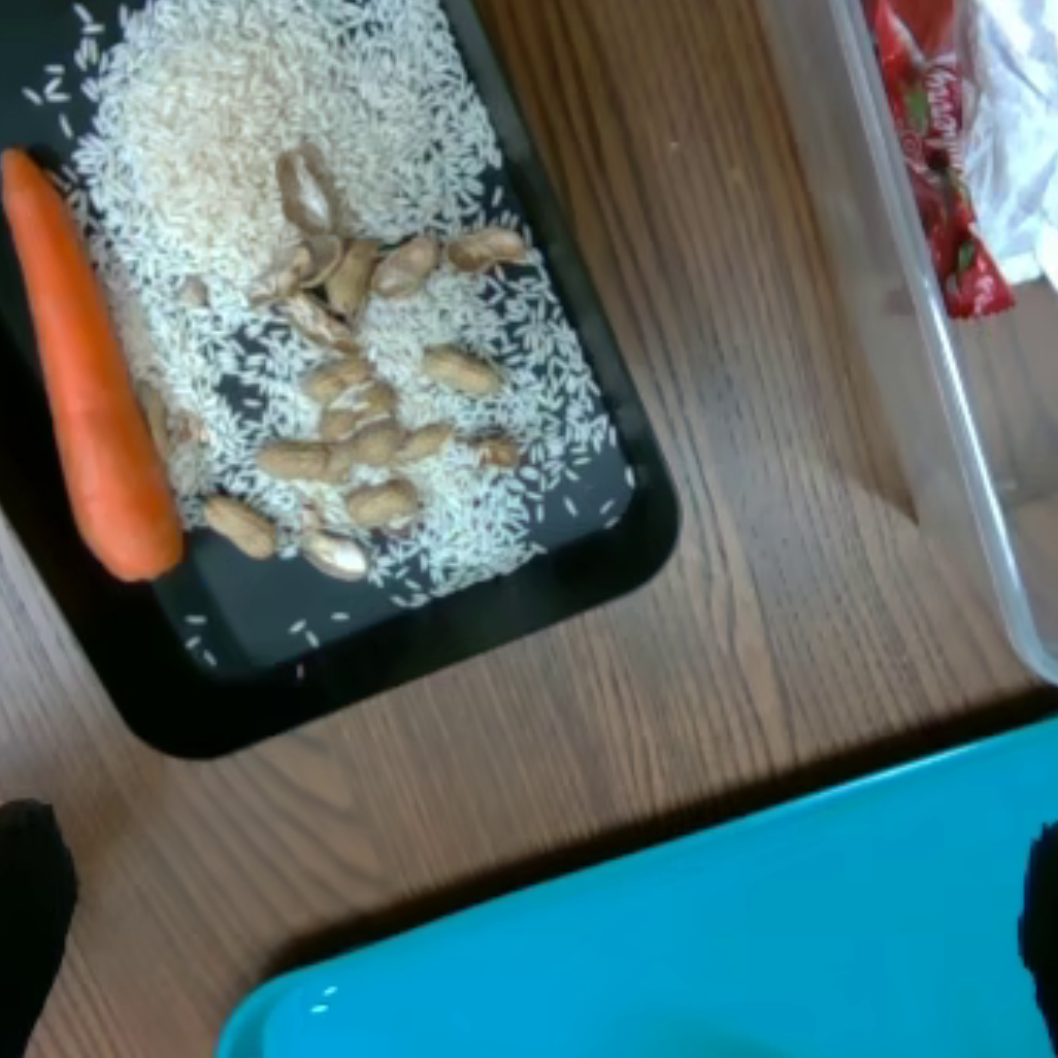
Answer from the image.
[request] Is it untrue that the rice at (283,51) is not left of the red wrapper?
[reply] yes
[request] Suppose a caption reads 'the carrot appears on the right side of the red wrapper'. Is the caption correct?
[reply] no
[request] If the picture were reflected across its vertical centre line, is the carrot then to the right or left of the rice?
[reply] right
